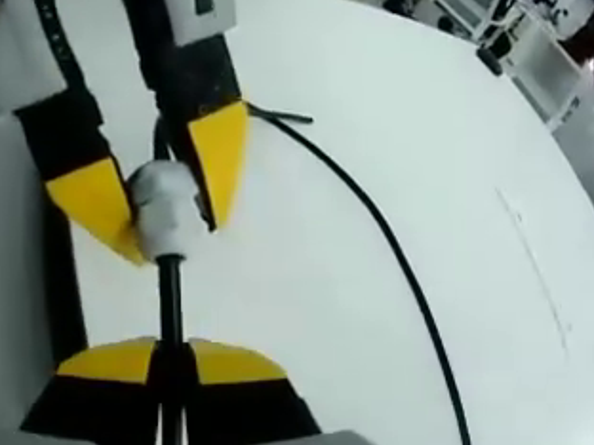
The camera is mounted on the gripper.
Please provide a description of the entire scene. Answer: Two sets of dark jaws with yellow tips are positioned along a black cable that carries a pale, rounded fitting. A further length of black cable curves across the white surface beneath. Some pale equipment is partly visible in the background at the upper right.
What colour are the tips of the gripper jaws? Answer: The tips of the gripper jaws are yellow.
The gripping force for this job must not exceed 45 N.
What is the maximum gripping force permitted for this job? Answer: The maximum gripping force permitted is 45 N.
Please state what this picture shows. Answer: The picture shows gripper jaws with yellow tips around a pale fitting on a black cable, above a white surface.
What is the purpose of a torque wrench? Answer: A torque wrench is used to tighten a fastener to a specified torque.
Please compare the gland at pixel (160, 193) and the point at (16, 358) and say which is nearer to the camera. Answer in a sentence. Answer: The nearer to the camera, of the gland at pixel (160, 193) and the point at (16, 358), is the gland at pixel (160, 193).
